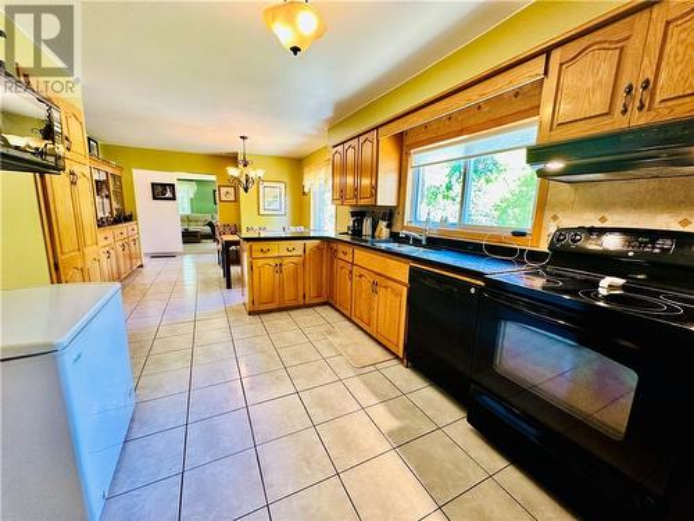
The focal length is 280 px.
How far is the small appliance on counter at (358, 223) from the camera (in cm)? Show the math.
Edge pixels: (359, 209), (355, 237)
Physical size ≈ 36.6 cm
Size in pixels = √((359 - 355)² + (237 - 209)²) = 28 px
Depth = focal length · physical size / size in pixels = 280 · 36.6 / 28 = 366.0 cm
